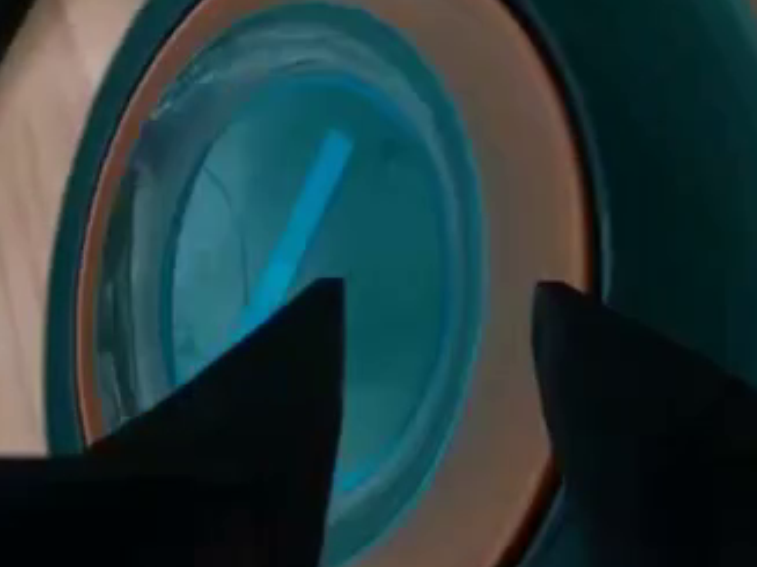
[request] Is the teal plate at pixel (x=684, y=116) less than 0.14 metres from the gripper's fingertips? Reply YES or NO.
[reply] YES
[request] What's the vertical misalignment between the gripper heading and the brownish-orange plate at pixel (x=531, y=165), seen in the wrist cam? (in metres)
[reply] Up: 0.007 metres
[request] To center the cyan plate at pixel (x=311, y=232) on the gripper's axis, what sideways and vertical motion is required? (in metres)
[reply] Left: 0.032 metres / down: 0.031 metres
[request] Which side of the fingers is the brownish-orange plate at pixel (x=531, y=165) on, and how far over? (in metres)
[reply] Right: 0.020 metres
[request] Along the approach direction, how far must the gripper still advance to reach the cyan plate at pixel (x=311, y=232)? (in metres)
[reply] 0.106 metres
